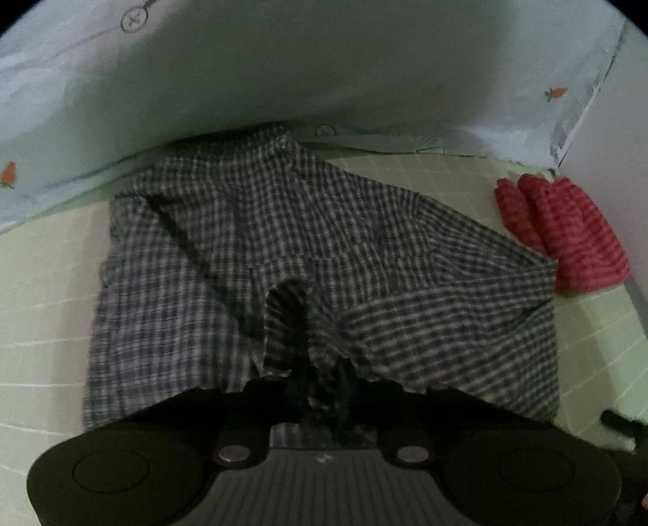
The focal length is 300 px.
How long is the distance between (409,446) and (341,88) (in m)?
0.382

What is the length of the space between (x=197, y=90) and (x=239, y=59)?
59 millimetres

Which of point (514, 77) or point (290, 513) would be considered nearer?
point (290, 513)

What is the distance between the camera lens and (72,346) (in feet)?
0.647

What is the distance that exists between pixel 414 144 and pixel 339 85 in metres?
0.144

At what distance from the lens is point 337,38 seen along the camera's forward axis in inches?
9.64

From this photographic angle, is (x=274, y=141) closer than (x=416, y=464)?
No

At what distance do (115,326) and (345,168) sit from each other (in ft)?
0.999

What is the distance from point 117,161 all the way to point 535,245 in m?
0.537

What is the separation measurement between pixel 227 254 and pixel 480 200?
1.037ft

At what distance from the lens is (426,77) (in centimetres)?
31.2

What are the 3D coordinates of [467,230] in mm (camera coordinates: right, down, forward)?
(145, -65, 279)

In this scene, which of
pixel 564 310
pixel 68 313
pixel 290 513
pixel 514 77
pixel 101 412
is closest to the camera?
pixel 290 513

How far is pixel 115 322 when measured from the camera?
20.4 cm

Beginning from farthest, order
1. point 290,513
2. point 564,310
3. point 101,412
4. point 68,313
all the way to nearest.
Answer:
point 564,310 → point 68,313 → point 101,412 → point 290,513

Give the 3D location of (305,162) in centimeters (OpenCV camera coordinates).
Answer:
(-2.2, -13.7, 29.4)

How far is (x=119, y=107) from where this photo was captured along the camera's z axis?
22.4 cm

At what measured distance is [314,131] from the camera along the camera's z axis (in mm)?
355

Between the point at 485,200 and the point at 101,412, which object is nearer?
the point at 101,412

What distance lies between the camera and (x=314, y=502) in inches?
1.80

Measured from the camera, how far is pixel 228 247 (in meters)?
0.242

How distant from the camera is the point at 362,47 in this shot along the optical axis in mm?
263

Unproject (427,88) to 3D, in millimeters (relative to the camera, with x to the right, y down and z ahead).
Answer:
(140, -285, 327)
